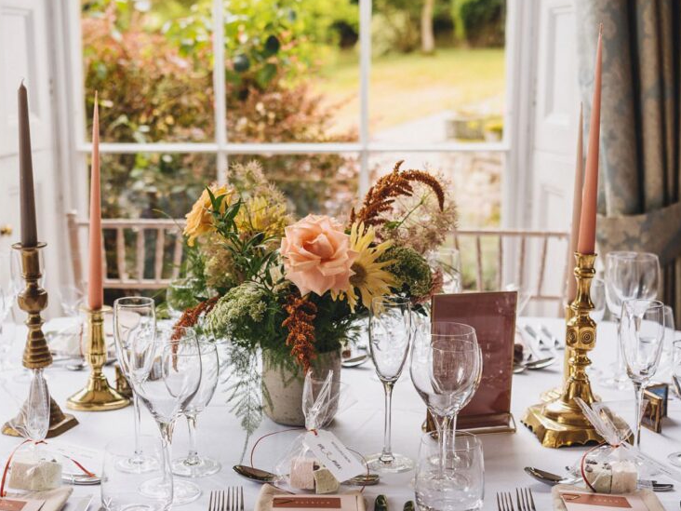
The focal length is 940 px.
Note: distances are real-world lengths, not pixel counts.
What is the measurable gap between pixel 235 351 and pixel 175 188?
2316mm

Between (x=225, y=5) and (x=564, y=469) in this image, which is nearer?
(x=564, y=469)

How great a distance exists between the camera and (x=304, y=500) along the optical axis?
1.21m

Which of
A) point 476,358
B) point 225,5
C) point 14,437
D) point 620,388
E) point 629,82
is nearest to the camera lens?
point 476,358

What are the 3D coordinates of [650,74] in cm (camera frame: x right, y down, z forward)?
(90, -52, 275)

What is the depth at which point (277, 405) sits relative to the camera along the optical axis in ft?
4.92

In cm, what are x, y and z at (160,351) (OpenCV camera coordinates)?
(-24, 13, 126)

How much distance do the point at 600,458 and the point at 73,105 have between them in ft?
8.80

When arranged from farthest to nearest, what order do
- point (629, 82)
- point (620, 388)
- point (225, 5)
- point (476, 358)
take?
point (225, 5)
point (629, 82)
point (620, 388)
point (476, 358)

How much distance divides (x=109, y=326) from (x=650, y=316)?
118cm

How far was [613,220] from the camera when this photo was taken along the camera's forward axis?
2839mm

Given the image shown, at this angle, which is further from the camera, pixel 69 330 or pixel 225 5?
pixel 225 5

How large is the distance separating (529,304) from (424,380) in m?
2.30

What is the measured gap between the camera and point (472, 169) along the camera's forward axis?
11.8 feet

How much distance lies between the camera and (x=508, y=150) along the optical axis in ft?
11.2

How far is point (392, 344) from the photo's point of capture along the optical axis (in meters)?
1.32

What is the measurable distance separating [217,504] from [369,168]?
7.75 ft

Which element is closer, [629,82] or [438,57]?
[629,82]

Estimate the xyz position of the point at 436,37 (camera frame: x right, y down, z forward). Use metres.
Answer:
(0.41, -0.92, 4.01)

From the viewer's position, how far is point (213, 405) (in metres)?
1.61

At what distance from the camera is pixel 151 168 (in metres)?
3.65

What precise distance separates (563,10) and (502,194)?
69 centimetres

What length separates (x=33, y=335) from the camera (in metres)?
1.47
